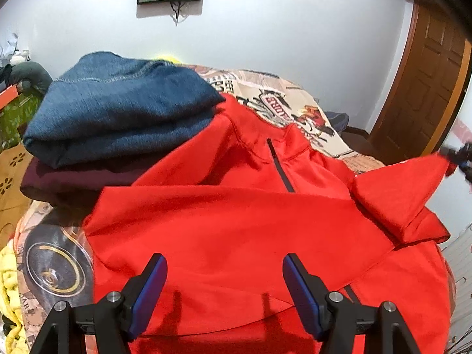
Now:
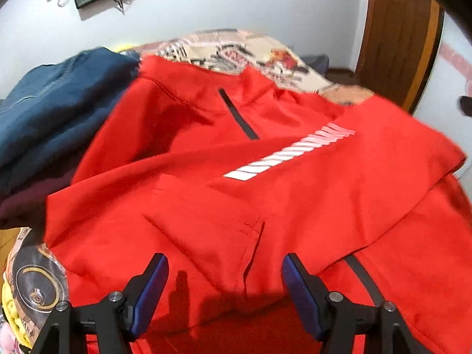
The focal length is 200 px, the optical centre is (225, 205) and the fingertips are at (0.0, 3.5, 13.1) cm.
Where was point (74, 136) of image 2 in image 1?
[152, 142]
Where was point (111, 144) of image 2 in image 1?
[184, 163]
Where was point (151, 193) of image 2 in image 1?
[206, 215]
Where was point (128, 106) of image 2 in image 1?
[208, 136]
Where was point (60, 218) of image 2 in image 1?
[111, 212]
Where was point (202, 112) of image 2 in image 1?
[254, 157]
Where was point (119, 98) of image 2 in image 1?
[202, 126]
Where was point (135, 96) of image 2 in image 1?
[215, 129]
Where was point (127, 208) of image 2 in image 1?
[180, 222]
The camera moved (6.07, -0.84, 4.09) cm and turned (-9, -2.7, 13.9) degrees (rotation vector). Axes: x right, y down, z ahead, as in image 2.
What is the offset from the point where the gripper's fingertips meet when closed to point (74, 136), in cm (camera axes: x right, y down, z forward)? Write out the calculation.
In image 1: (152, 142)
Lens distortion: too large to triangulate
Depth ≈ 15.0 cm
Right of the camera ≈ -15.2 cm
Down from the camera ≈ -7.0 cm
From the fingertips = (right, down, depth) - fingertips = (-15.2, -7.0, 15.0) - (0.0, 3.5, 13.1) = (-15.2, -10.5, 1.9) cm
If I closed now, would that point be between the fingertips? no
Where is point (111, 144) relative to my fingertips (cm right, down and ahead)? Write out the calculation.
In image 1: (184, 163)
Lens distortion: too large to triangulate
Depth ≈ 16.2 cm
Right of the camera ≈ -10.8 cm
Down from the camera ≈ -5.8 cm
From the fingertips = (right, down, depth) - fingertips = (-10.8, -5.8, 16.2) - (0.0, 3.5, 13.1) = (-10.8, -9.3, 3.1) cm
If I closed now, would that point be between the fingertips? no
